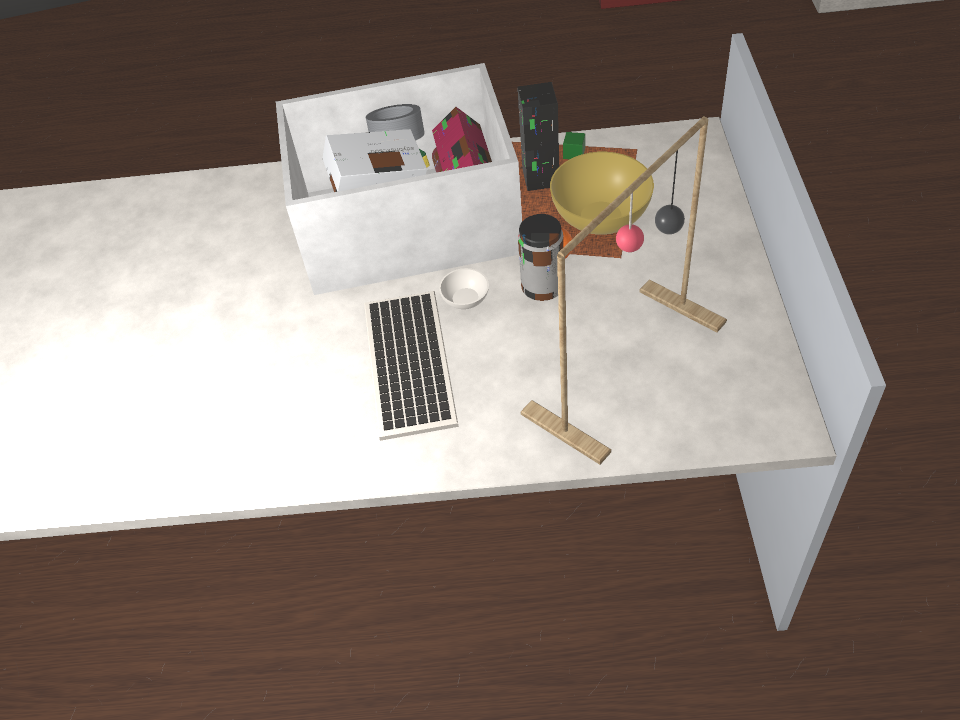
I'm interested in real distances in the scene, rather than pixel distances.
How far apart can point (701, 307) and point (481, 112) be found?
23.40 inches

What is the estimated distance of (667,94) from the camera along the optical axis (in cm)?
311.3

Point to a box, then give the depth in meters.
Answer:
(538,134), 1.812 meters

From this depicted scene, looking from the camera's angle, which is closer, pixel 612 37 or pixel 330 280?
pixel 330 280

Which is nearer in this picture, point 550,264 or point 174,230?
point 550,264

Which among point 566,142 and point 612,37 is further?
point 612,37

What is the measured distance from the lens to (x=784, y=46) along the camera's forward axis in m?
3.224

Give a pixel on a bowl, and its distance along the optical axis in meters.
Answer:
(599, 188), 1.880 meters

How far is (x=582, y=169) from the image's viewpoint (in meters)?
1.867

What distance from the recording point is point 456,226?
172.3 cm

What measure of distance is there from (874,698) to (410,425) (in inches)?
42.66

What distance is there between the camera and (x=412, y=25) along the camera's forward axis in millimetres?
3489

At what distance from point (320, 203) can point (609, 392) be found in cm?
58.0

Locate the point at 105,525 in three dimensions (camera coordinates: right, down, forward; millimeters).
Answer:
(-592, 262, 1520)

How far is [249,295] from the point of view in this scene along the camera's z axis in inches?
70.83

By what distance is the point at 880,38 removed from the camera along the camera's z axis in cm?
320.8

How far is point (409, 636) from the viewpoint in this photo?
202.8 cm

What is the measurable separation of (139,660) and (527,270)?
1190 mm

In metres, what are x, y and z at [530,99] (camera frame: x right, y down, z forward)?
(0.093, -0.481, 1.776)
